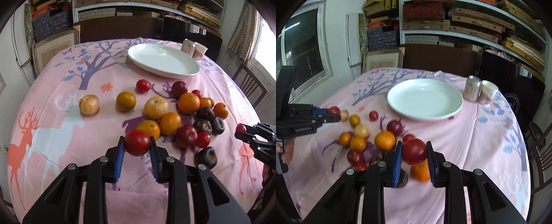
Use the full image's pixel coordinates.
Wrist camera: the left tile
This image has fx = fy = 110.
Between the empty white plate at (164, 60) and the red tomato at (137, 142), the one lying at greater depth is the empty white plate.
From the empty white plate at (164, 60) to the red tomato at (137, 142) it is 34 centimetres.
Looking through the camera, the surface at (72, 50) is about 39 centimetres away.
Between the surface at (203, 76) and the surface at (66, 109), the one lying at greater depth is the surface at (203, 76).
